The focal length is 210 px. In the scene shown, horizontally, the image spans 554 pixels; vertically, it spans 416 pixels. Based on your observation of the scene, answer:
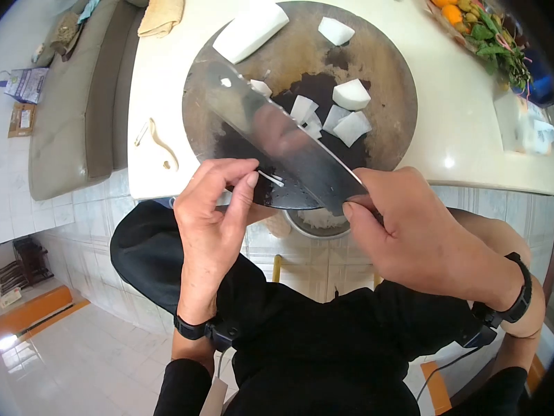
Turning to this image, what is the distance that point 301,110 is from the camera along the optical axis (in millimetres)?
220

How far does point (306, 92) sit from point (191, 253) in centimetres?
21.5

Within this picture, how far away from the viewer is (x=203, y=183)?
17.0 centimetres

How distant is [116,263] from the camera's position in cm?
25.8

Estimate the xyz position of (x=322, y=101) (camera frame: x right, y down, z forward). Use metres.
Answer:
(0.053, -0.123, 0.220)

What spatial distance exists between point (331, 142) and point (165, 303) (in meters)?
0.329

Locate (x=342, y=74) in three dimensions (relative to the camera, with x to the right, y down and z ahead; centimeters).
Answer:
(8.1, -15.9, 21.1)

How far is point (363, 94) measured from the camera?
0.178m

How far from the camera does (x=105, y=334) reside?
3.008 feet

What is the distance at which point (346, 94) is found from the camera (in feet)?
0.598

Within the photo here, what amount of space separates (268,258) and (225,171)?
2.125 feet

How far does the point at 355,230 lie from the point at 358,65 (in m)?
0.204

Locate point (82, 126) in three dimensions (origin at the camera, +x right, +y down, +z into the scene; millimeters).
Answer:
(-656, -298, 458)

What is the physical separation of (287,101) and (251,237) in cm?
61.8

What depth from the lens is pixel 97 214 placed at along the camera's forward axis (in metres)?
1.016

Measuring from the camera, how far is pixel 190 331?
225 mm

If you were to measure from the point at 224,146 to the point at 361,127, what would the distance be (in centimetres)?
16.4

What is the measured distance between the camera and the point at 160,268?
0.261 metres
